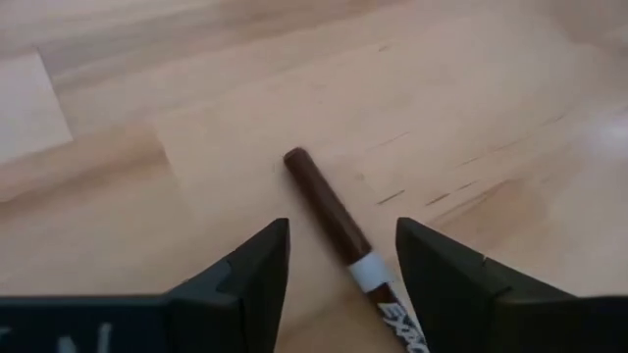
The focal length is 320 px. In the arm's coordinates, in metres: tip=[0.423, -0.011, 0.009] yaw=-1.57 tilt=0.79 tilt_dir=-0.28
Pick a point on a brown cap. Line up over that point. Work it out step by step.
Brown cap: pixel (332, 218)
Where the gripper would land: (335, 241)
Gap right in the image ≈ -0.002 m
Gap up in the image ≈ 0.009 m
Image right, in the arm's axes = (cos(yaw), sin(yaw)) = (cos(-1.57), sin(-1.57)) = (0.001, -1.000)
Image up, in the arm's axes = (-sin(yaw), cos(yaw)) = (1.000, 0.001)
Move = gap right × image right + gap up × image up = -0.002 × (0.001, -1.000) + 0.009 × (1.000, 0.001) = (0.009, 0.002) m
Target = tip + move = (0.423, -0.011) + (0.009, 0.002) = (0.432, -0.009) m
Distance to move = √(0.009² + 0.002²) = 0.009 m
Lined up before moving (within 0.02 m)? 0.009 < 0.02, so yes
